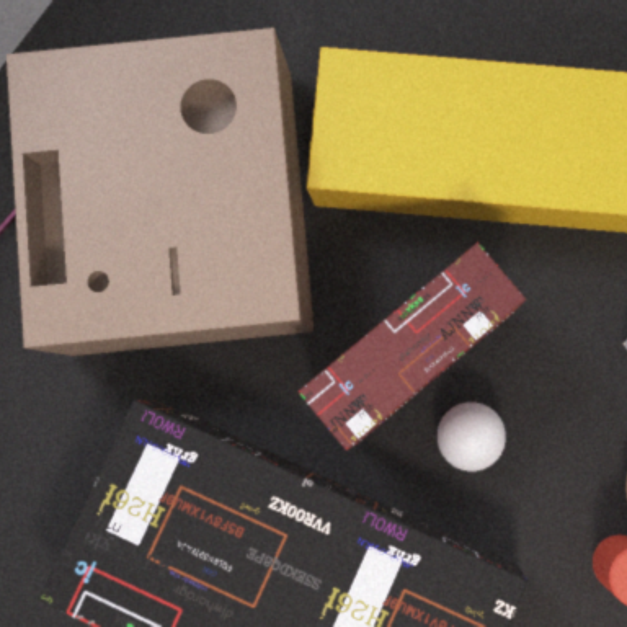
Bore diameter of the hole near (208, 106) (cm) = 3.3
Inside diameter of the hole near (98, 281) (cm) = 1.3
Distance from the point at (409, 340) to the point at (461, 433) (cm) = 8.4
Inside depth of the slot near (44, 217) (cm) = 2.7
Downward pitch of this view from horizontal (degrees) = 82
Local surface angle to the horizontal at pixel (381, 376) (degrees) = 0
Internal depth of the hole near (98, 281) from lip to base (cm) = 1.1
